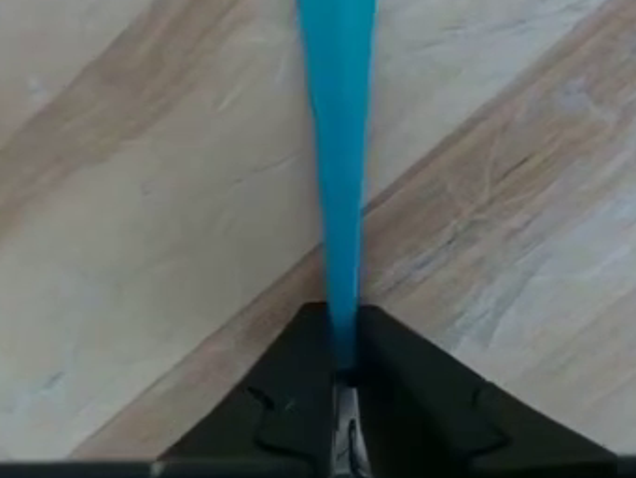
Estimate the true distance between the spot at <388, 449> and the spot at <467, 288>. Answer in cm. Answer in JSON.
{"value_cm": 4.6}
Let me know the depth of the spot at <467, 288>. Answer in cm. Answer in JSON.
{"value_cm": 12.2}
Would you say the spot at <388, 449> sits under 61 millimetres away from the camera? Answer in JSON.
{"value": false}
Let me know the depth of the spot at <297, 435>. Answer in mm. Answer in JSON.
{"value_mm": 63}
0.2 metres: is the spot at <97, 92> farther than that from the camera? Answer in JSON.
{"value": false}
